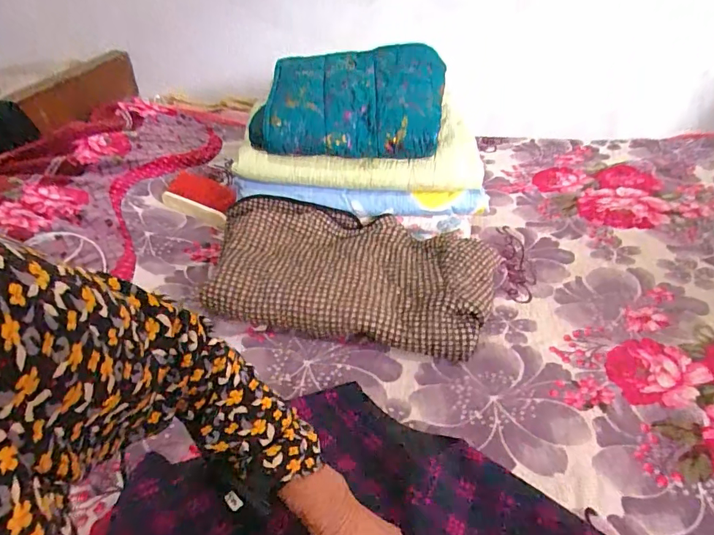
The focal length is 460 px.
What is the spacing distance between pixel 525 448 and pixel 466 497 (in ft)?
0.399

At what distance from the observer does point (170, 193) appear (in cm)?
100.5

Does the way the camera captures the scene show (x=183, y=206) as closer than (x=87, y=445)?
No

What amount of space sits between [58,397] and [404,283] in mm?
582

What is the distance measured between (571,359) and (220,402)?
0.560 meters

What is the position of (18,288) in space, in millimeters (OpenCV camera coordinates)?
(-147, 9, 195)

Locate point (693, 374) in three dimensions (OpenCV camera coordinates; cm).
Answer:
(49.9, 15.9, 67.8)

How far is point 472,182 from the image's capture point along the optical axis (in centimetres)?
88.1

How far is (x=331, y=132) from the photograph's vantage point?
86.0 centimetres

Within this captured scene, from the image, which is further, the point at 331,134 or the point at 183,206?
the point at 183,206

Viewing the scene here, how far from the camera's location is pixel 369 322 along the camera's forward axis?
26.86 inches

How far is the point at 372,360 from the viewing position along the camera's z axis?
0.699m

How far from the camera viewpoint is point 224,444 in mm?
362

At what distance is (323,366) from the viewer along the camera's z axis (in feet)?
2.250

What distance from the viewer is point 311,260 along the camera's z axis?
774 mm

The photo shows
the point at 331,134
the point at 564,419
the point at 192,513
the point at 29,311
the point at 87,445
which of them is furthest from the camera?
the point at 331,134

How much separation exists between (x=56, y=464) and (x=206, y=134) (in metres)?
1.162

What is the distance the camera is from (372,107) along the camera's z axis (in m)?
0.855

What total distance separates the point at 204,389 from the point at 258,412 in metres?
0.050

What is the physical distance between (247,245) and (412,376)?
1.221 ft

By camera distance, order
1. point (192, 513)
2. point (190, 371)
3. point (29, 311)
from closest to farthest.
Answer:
point (29, 311) → point (190, 371) → point (192, 513)

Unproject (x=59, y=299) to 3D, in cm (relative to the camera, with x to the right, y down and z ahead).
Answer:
(-14.7, 1.6, 22.2)

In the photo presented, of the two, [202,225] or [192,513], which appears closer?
[192,513]
